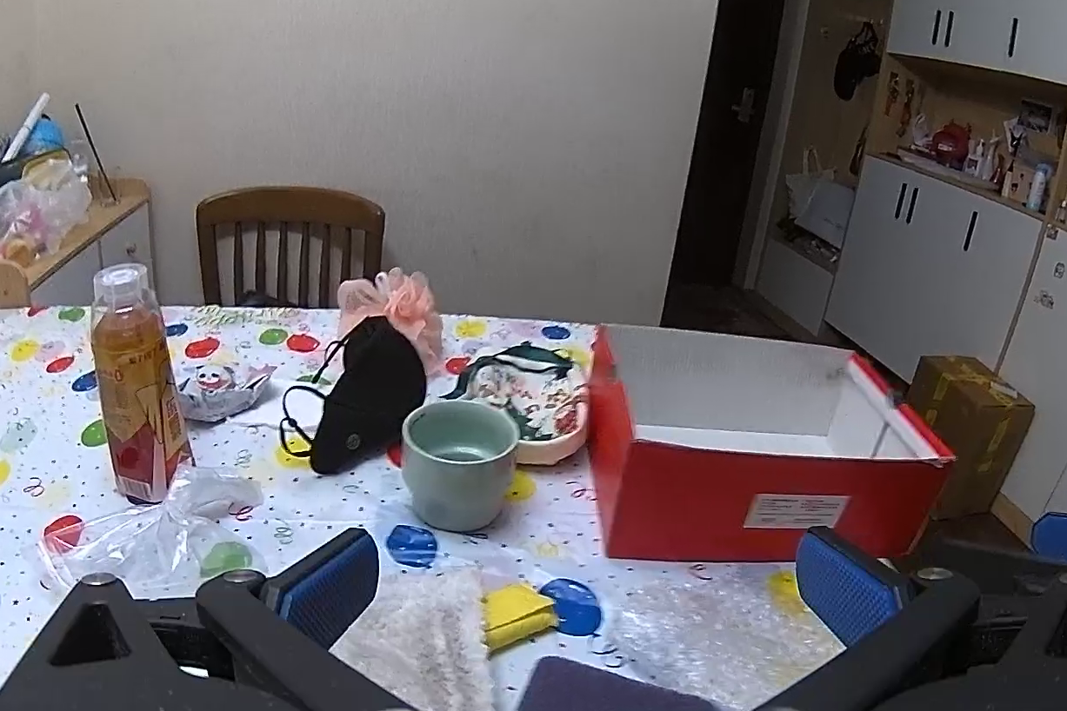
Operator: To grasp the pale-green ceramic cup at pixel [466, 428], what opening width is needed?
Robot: 8.3 cm
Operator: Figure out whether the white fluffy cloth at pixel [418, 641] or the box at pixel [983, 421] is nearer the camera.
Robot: the white fluffy cloth
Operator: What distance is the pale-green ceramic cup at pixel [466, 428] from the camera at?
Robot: 52.1 cm
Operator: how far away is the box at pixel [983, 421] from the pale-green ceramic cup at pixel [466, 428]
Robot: 174.6 cm
